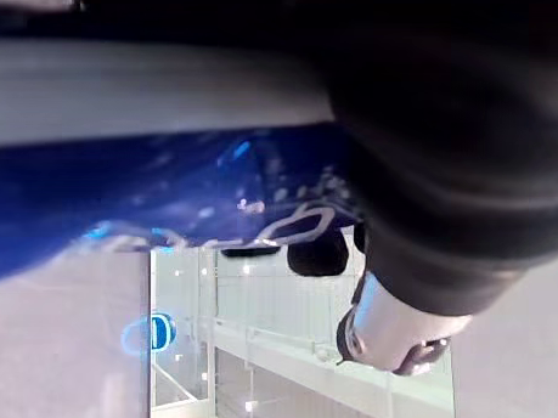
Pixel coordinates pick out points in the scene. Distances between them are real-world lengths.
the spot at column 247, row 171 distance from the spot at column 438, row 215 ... 3.7 cm
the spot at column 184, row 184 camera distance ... 7.2 cm
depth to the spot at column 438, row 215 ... 6.2 cm
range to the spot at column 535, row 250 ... 6.4 cm
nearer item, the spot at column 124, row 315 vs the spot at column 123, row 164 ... the spot at column 123, row 164
